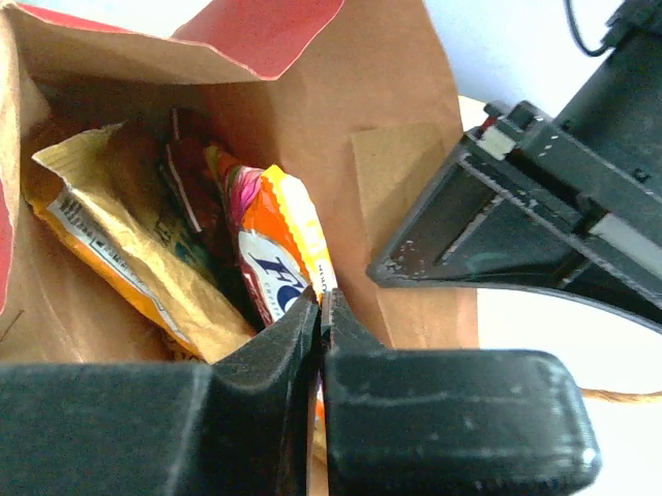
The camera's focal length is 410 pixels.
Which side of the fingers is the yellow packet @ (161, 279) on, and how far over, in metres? 0.067 m to the left
